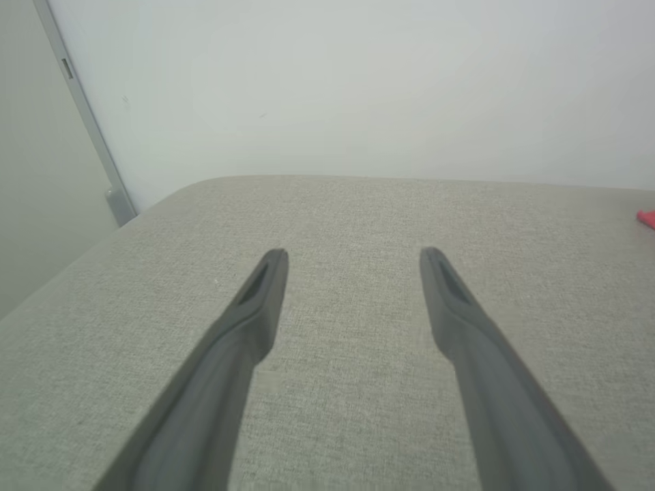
Input: Is the separation between the spot at column 138, row 259 and the camera under 20 centimetres? Reply YES or NO.
Output: NO
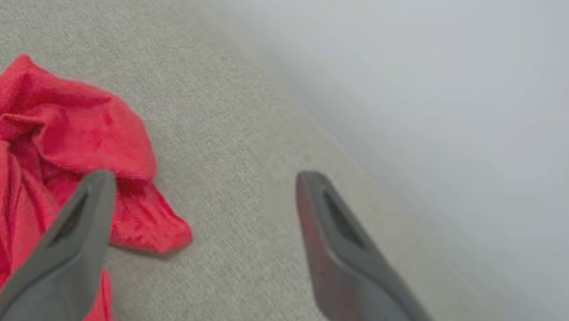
Input: Is the separation between the spot at column 144, row 277 and the camera under 50 centimetres? Reply YES or NO.
Output: YES
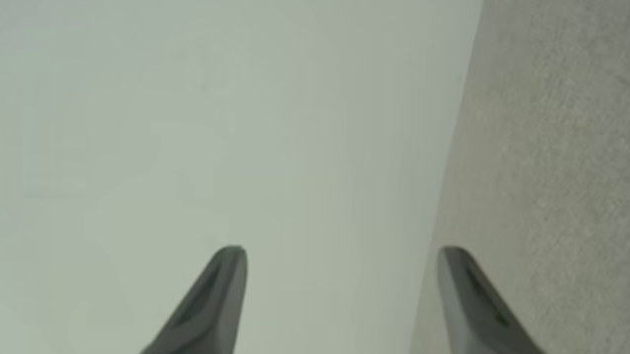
Input: Is the separation between the spot at column 63, row 310 and the camera under 180 centimetres? Reply YES or NO.
Output: YES
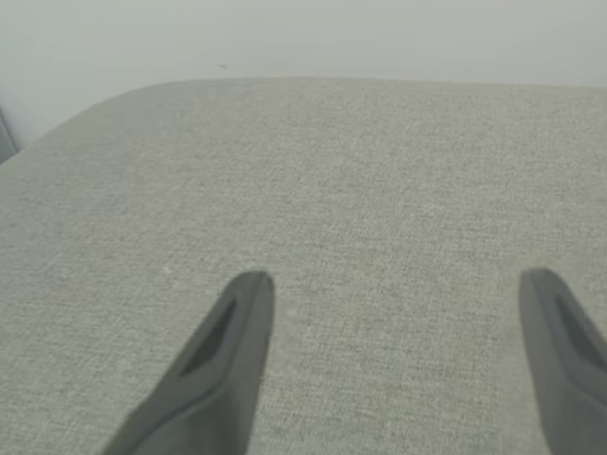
Input: Is the separation between the spot at column 83, row 384 and the camera under 60 centimetres? Reply YES or NO.
Output: YES
